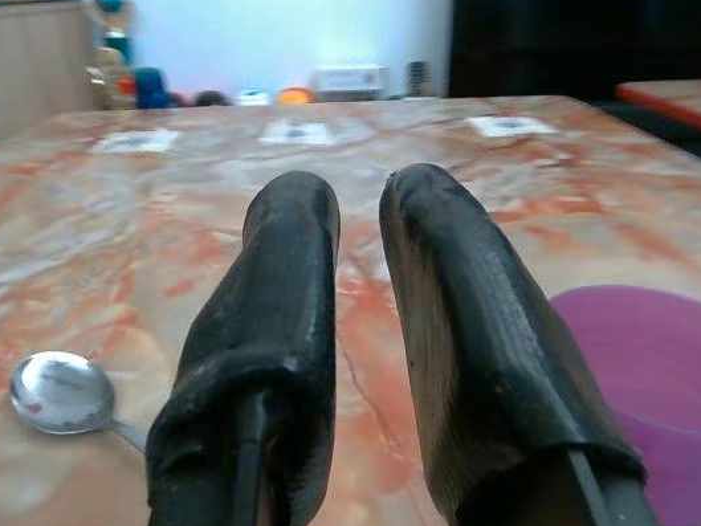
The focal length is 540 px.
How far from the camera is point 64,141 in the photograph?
75.9 centimetres

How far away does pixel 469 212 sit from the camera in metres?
0.080

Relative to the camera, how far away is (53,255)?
1.400 feet

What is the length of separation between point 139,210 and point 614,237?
0.419 meters

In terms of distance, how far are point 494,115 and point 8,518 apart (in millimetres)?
775

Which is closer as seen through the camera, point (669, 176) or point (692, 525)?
point (692, 525)

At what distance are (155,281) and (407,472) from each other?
23.8cm

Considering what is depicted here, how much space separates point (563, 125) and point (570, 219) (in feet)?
1.170

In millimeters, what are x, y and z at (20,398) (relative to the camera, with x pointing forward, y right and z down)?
(254, -157, 64)

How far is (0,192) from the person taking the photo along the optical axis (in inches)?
22.14

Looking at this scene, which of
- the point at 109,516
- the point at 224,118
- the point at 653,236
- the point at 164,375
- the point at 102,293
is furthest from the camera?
the point at 224,118

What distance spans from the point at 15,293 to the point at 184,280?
118mm

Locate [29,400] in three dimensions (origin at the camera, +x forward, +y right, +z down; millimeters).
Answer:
(252, -152, 65)

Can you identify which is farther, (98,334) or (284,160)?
(284,160)

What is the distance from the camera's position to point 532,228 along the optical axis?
17.58 inches

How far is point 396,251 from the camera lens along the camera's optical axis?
92 mm

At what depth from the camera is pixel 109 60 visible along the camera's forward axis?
4.073 ft

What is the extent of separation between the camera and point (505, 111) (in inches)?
33.33

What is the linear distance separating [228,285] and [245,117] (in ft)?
2.729

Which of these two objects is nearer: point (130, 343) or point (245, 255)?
point (245, 255)

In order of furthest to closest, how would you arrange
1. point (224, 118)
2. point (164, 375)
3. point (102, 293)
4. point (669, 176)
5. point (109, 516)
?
1. point (224, 118)
2. point (669, 176)
3. point (102, 293)
4. point (164, 375)
5. point (109, 516)

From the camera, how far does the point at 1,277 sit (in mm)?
396

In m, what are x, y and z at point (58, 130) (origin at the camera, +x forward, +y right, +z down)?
(0.811, -0.445, -0.202)
